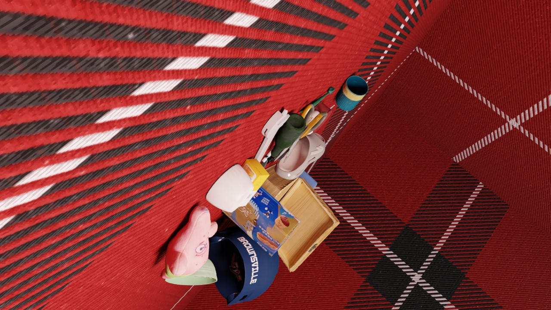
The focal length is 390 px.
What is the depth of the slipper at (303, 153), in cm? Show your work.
Edges: (278, 175), (322, 137)
True size across the line of sight ≈ 19.9 cm
Size in pixels = √((322 − 278)² + (175 − 137)²) = 58 px
Depth = focal length × true size ÷ size in pixels = 390 × 19.9 ÷ 58 = 133.8 cm
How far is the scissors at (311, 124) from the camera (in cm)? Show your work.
Edges: (323, 104), (274, 160)
True size across the line of sight ≈ 21.6 cm
Size in pixels = √((323 − 274)² + (160 − 104)²) = 74 px
Depth = focal length × true size ÷ size in pixels = 390 × 21.6 ÷ 74 = 113.8 cm
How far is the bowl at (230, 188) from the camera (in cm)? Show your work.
Edges: (245, 171), (214, 206)
True size across the line of sight ≈ 11.2 cm
Size in pixels = √((245 − 214)² + (206 − 171)²) = 47 px
Depth = focal length × true size ÷ size in pixels = 390 × 11.2 ÷ 47 = 92.9 cm
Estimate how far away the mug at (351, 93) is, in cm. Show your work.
Edges: (363, 78), (339, 107)
True size across the line of sight ≈ 13.4 cm
Size in pixels = √((363 − 339)² + (107 − 78)²) = 38 px
Depth = focal length × true size ÷ size in pixels = 390 × 13.4 ÷ 38 = 137.5 cm
